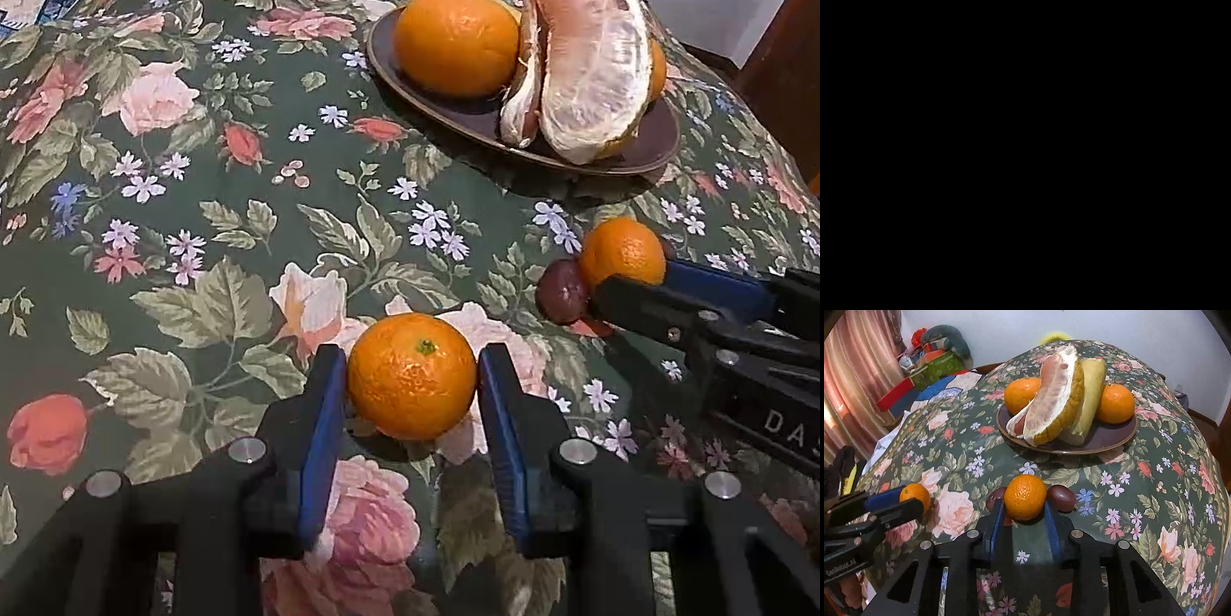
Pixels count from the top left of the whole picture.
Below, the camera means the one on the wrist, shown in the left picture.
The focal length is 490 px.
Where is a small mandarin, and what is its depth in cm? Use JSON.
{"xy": [411, 376], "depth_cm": 11.1}
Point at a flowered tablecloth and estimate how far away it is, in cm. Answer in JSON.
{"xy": [111, 279], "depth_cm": 12.8}
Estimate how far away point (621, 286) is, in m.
0.163
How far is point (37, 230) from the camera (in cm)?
13.6
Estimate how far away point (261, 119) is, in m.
0.203
